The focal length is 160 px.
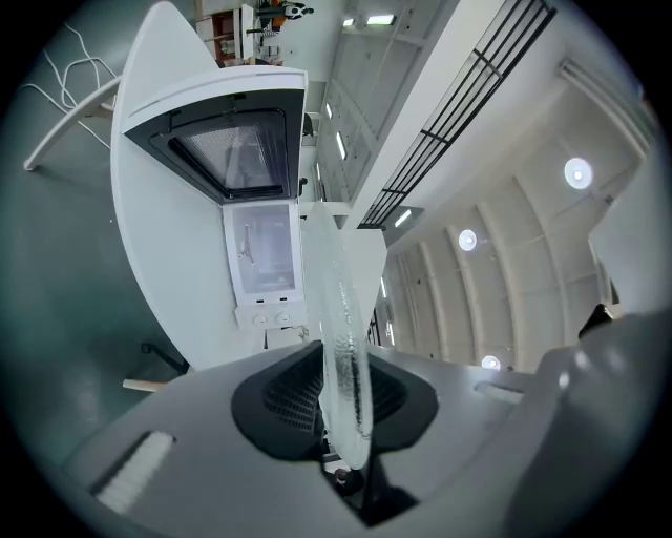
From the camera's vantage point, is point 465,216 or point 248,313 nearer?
point 248,313

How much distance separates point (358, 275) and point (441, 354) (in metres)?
3.517

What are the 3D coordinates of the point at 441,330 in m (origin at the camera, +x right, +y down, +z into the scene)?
(3.085, 1.775, 3.792)

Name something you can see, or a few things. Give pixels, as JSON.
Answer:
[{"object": "plate", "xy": [341, 347]}]

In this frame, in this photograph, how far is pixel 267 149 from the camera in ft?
0.729

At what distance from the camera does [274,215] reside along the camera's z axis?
0.459 meters

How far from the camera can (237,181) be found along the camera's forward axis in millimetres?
326

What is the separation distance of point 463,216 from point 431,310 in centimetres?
275.9

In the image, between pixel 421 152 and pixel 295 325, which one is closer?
pixel 295 325

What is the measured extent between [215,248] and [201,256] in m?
0.078

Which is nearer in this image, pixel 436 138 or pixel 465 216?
pixel 436 138

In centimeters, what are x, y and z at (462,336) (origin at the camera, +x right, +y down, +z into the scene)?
(341.5, 181.4, 327.8)

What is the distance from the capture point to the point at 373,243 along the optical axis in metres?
3.659

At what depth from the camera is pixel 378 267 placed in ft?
11.624

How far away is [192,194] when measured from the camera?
0.913 ft

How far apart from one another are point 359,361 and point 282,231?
1.518 feet

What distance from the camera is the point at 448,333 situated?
3.662 m

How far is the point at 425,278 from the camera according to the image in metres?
4.386
